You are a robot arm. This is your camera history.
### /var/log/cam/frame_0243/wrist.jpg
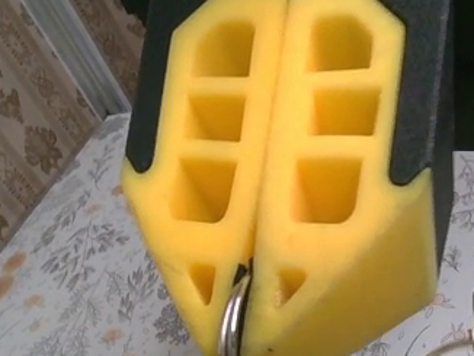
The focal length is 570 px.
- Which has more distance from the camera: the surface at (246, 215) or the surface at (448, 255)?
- The surface at (448, 255).
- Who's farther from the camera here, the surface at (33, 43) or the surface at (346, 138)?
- The surface at (33, 43).
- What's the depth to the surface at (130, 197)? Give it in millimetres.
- Approx. 95 millimetres.
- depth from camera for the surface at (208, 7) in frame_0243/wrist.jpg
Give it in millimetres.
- Approx. 101 millimetres.
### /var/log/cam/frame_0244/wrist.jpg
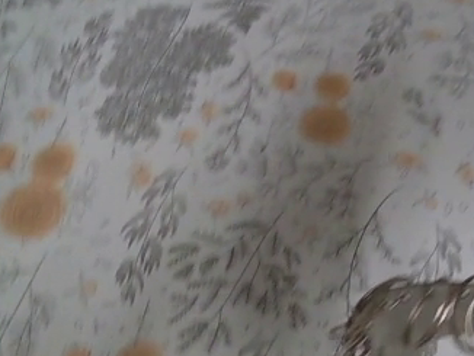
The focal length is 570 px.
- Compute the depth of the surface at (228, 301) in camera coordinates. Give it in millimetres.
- Approx. 360 millimetres.
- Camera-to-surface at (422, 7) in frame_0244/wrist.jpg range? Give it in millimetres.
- Approx. 507 millimetres.
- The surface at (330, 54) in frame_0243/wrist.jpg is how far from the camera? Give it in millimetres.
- Approx. 95 millimetres.
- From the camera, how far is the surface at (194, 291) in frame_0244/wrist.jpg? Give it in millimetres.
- Approx. 367 millimetres.
